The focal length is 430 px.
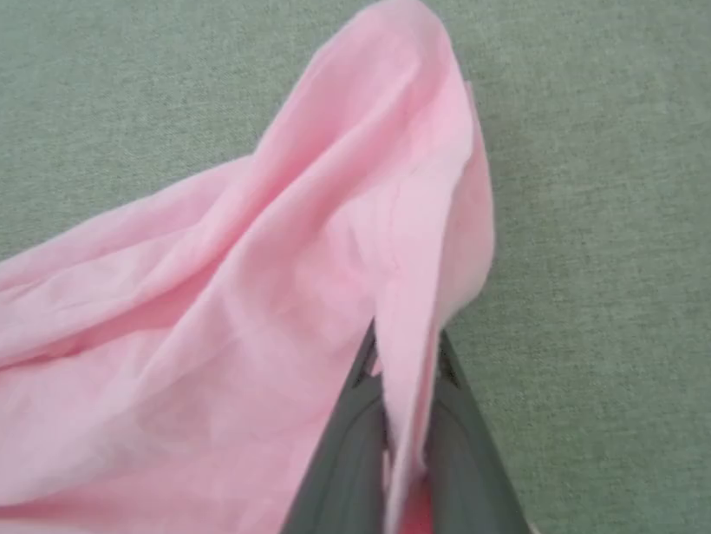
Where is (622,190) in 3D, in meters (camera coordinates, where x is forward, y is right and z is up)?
(0.127, 0.085, 0.025)

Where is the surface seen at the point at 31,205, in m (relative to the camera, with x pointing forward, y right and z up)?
(0.188, -0.130, 0.024)

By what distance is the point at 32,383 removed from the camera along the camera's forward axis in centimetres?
15.4

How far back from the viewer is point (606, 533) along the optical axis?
10.6 centimetres

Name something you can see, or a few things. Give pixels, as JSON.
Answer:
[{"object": "cloth", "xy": [218, 301]}]

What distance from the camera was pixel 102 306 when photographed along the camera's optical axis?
151mm

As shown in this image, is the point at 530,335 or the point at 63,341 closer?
the point at 530,335

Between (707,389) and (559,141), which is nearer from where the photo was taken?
(707,389)

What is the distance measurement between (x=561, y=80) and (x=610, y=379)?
0.10 meters

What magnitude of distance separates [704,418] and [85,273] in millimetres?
204

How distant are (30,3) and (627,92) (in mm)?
294

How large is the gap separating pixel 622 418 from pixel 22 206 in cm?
23.6

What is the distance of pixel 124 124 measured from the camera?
189mm

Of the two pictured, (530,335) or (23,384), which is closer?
(530,335)

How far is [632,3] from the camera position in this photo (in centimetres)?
14.8

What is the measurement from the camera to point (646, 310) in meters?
0.12

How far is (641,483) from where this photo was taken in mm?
106

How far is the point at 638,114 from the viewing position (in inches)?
5.26
